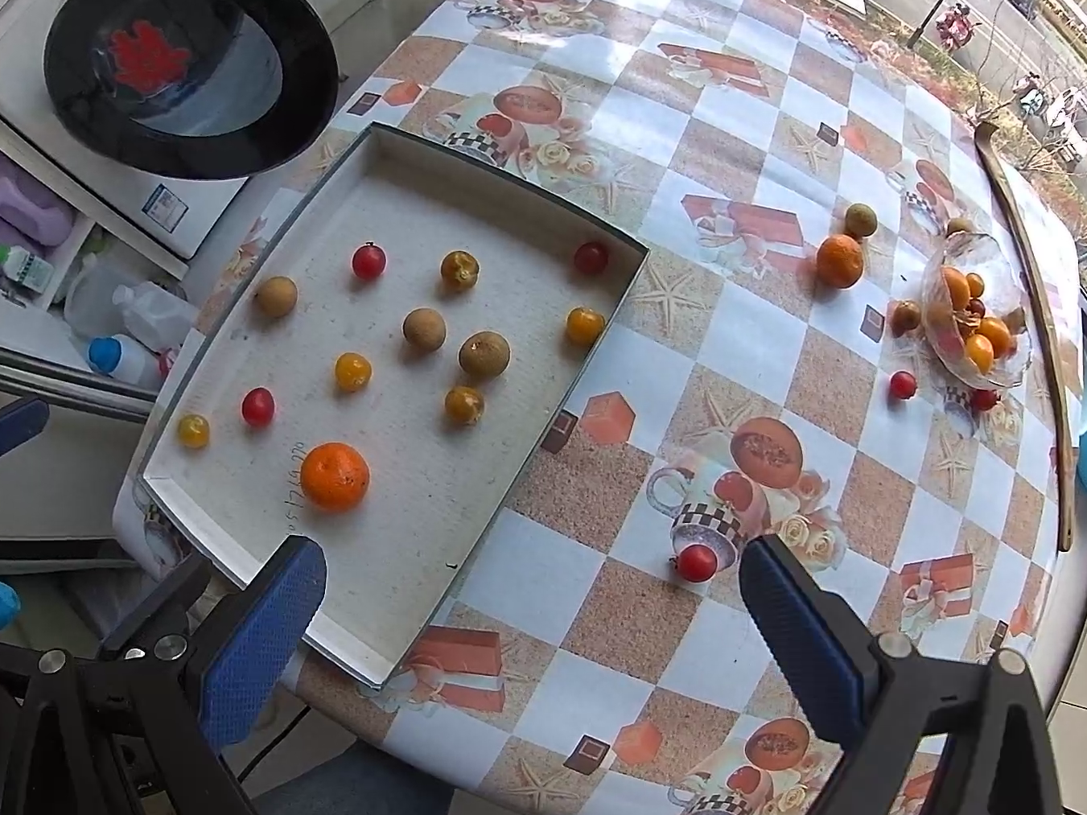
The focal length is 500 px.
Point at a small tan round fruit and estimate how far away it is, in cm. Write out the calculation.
Location: (487, 353)
Edges: (459, 354), (509, 354)
Size in pixels = 509 - 459 = 50 px
Actual size ≈ 2.7 cm
Distance = focal length · actual size / size in pixels = 500 · 2.7 / 50 = 27.0 cm
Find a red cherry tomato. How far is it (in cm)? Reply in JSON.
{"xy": [259, 404], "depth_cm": 26.5}
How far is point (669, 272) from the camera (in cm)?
30.3
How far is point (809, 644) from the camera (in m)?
0.07
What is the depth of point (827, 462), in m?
0.28
